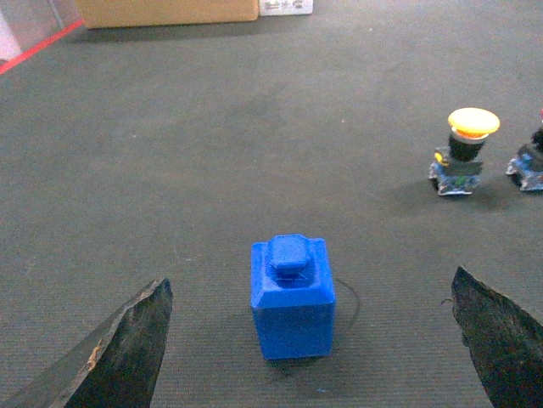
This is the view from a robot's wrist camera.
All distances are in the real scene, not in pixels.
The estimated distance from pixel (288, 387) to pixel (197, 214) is 19cm.
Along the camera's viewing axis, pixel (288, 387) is 22cm out.
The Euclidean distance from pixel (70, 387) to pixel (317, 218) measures 27cm.
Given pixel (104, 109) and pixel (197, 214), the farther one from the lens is pixel (104, 109).
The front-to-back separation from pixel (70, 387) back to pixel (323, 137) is 37cm.
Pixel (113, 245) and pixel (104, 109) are 32cm apart.
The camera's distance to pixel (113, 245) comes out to 32cm.
